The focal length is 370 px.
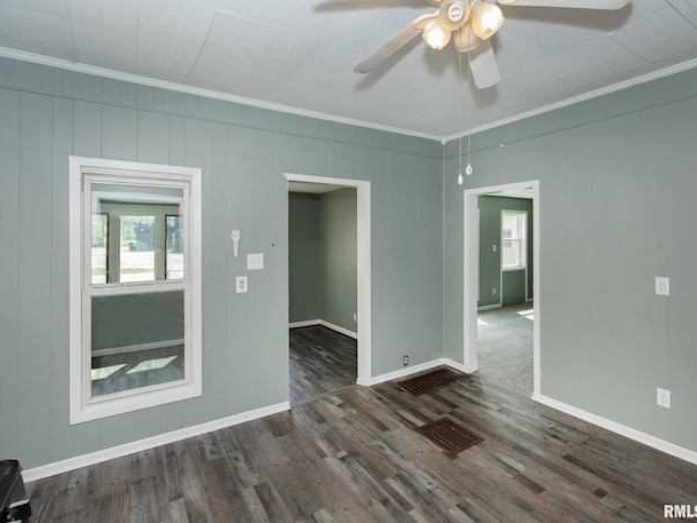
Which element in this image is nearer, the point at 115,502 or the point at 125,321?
the point at 115,502

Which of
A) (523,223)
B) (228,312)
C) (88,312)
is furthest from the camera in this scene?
(523,223)

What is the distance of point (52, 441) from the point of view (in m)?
2.48

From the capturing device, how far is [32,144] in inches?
94.2

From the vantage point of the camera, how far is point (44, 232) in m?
2.44

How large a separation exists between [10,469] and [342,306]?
4.71 meters

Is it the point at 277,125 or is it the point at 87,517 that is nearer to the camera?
the point at 87,517

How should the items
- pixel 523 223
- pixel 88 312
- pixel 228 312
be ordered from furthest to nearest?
pixel 523 223 > pixel 228 312 > pixel 88 312

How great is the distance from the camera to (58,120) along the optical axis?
246 cm

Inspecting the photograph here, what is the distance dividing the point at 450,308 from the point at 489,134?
197cm

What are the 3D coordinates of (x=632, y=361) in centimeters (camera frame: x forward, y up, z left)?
(284, -76, -218)

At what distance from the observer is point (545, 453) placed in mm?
2643

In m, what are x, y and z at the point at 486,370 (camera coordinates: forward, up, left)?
(4.27, -1.25, -1.60)

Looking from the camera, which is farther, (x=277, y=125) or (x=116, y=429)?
(x=277, y=125)

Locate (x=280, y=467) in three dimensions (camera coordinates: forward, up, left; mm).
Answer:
(2541, -1407, 460)

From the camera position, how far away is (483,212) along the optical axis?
7.83 meters

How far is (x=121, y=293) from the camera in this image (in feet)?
9.01

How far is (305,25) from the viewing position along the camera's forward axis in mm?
2033

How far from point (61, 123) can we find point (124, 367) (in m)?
1.75

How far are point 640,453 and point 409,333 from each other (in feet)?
7.10

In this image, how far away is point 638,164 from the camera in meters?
2.78

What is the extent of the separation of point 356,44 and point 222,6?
767mm

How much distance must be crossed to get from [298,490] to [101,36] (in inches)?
116
